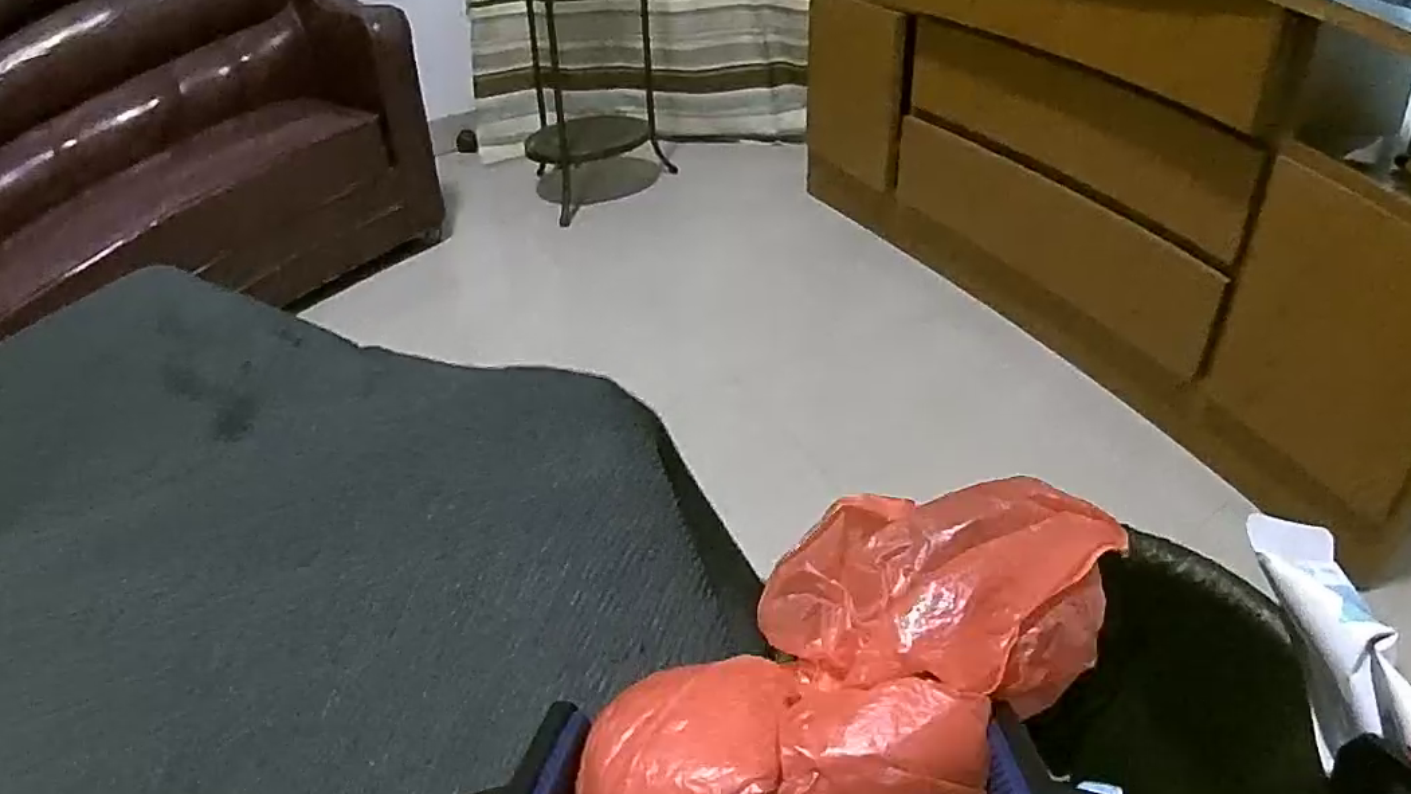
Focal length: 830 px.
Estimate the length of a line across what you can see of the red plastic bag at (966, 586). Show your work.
Physical size ≈ 5.1 cm
Opposite edges: (786, 555), (1102, 610)
Apparent size = √((1102 - 786)² + (610 - 555)²) = 321 px
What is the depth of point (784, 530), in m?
1.032
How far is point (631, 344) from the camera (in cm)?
132.1
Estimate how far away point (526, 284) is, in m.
1.469
